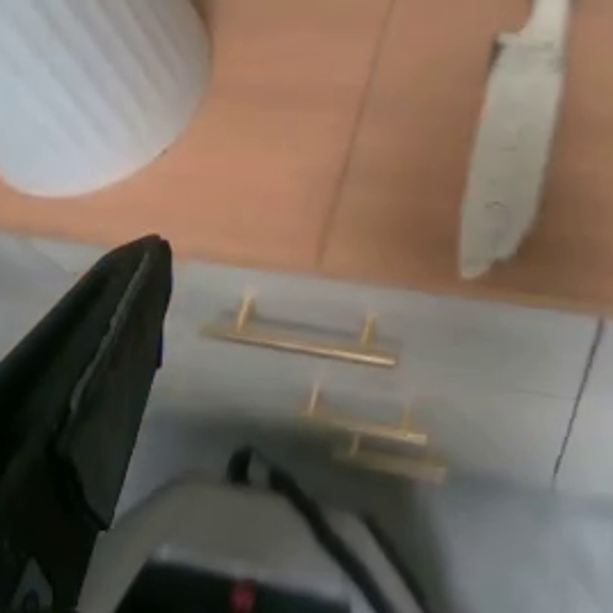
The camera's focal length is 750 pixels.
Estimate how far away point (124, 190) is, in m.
0.46
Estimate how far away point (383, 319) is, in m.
0.52
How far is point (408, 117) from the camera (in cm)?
45.1
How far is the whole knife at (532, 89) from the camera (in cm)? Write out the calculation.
Real span ≈ 4.4 cm
Opposite edges: (488, 79), (562, 96)
Apparent span = √((562 − 488)² + (96 − 79)²) = 76 px
Distance from the camera = focal length × real span / apparent span = 750 × 4.4 / 76 = 43.4 cm
